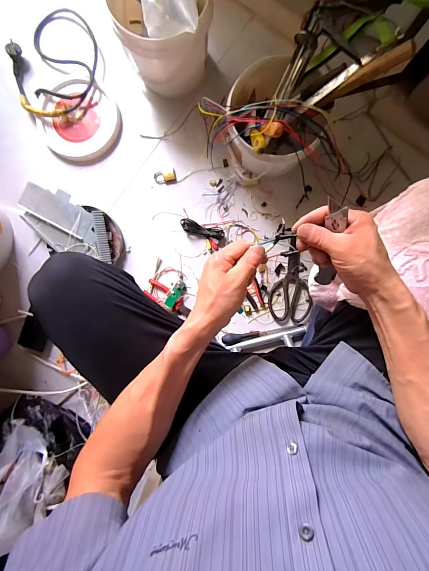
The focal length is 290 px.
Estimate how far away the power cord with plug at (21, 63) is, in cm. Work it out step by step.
Endpoints: (55, 10), (55, 118)
True span ≈ 29.5 cm
Apparent span = 118 - 10 = 108 px
Distance = focal length · true span / apparent span = 290 · 29.5 / 108 = 79.2 cm
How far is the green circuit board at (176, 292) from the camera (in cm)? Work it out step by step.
Endpoints: (183, 282), (166, 307)
True span ≈ 8.4 cm
Apparent span = √((183 - 166)² + (307 - 282)²) = 30 px
Distance = focal length · true span / apparent span = 290 · 8.4 / 30 = 81.2 cm
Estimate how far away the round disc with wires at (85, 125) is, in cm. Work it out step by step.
Endpoints: (35, 122), (122, 122)
True span ≈ 24.1 cm
Apparent span = 122 - 35 = 87 px
Distance = focal length · true span / apparent span = 290 · 24.1 / 87 = 80.3 cm
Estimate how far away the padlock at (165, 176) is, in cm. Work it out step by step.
Endpoints: (154, 179), (176, 174)
True span ≈ 6.2 cm
Apparent span = √((176 - 154)² + (179 - 174)²) = 23 px
Distance = focal length · true span / apparent span = 290 · 6.2 / 23 = 78.2 cm
